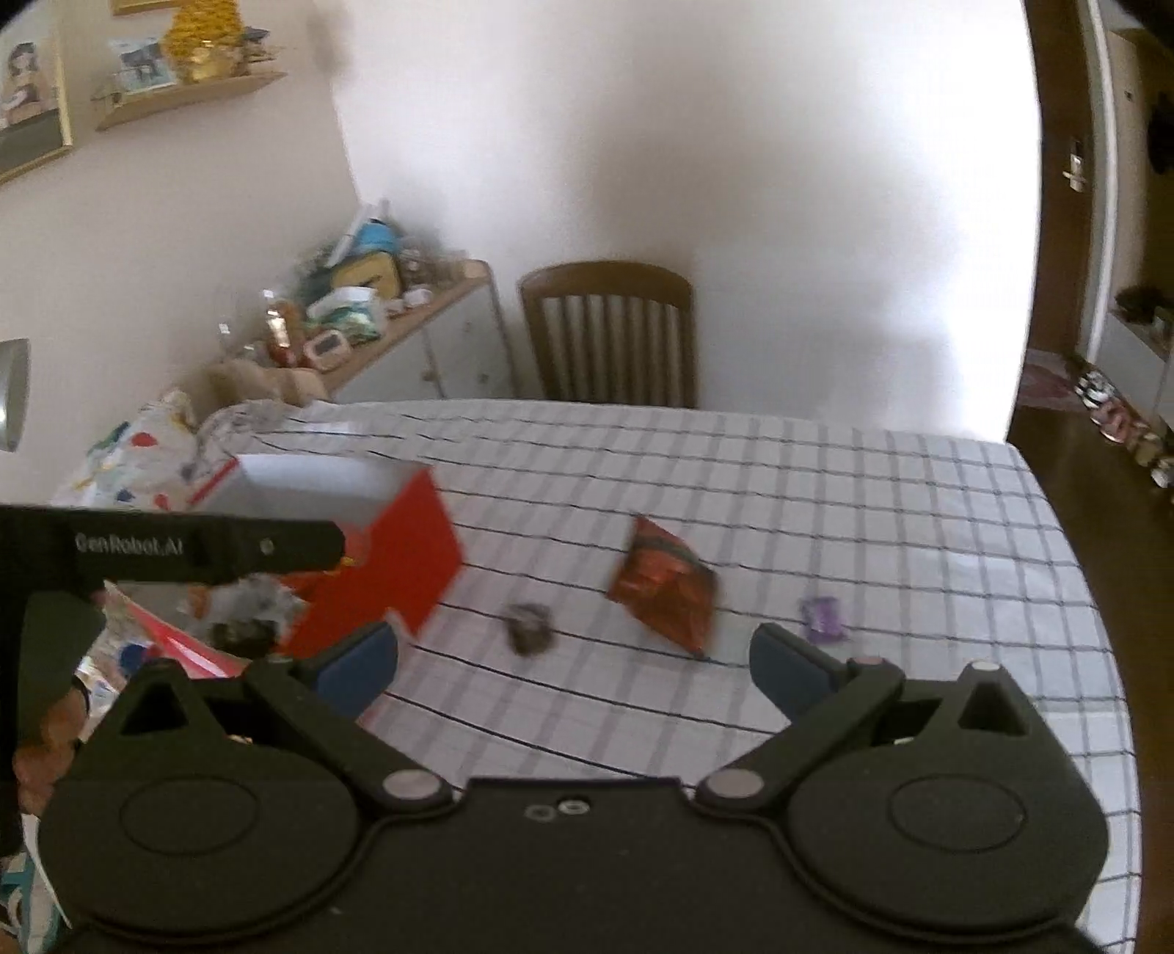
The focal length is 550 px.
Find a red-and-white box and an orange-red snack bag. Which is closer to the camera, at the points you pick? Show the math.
Red-and-white box: pixel (412, 565), depth ≈ 39.6 cm
Orange-red snack bag: pixel (664, 587), depth ≈ 33.6 cm
Depths: 33.6 < 39.6
Answer: orange-red snack bag
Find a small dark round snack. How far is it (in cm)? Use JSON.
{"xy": [529, 629], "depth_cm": 36.8}
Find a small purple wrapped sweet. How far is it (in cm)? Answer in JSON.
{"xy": [821, 618], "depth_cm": 34.7}
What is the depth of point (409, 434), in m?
0.674
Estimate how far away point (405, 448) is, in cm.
64.5
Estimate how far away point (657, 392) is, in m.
1.203
